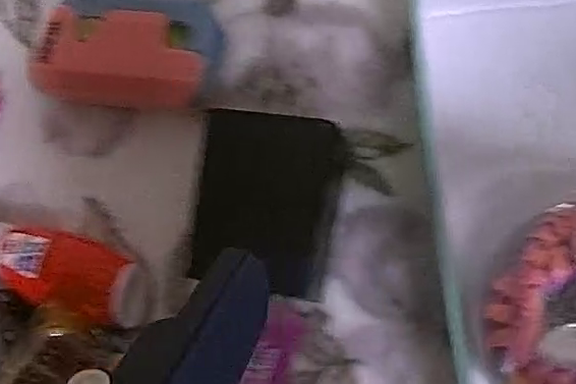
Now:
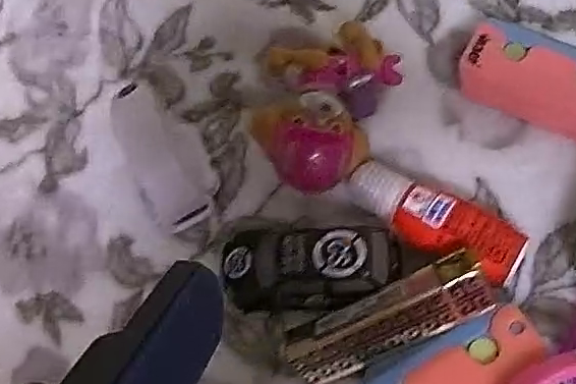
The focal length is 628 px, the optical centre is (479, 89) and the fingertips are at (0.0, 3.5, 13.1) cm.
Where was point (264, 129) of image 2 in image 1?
out of view
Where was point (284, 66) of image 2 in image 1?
out of view
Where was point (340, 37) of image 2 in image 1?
out of view
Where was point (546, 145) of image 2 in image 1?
[159, 130]
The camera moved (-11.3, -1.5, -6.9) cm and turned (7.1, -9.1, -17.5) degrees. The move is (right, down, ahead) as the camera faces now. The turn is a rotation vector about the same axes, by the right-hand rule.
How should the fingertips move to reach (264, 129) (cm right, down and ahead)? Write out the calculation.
Same point in image 1: out of view, so can't triangulate
Depth ≈ 24.3 cm
Right of the camera ≈ -8.7 cm
Down from the camera ≈ 1.6 cm
Offset = (right, down, depth) − fingertips = (-8.7, 1.6, 24.3) − (0.0, 3.5, 13.1) = (-8.7, -1.9, 11.2) cm
Between the fingers? no
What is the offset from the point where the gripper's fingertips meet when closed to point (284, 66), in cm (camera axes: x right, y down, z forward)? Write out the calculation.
Same point in image 1: out of view, so can't triangulate
Depth ≈ 26.2 cm
Right of the camera ≈ -8.4 cm
Down from the camera ≈ -1.0 cm
Offset = (right, down, depth) − fingertips = (-8.4, -1.0, 26.2) − (0.0, 3.5, 13.1) = (-8.4, -4.5, 13.1) cm
Between the fingers? no
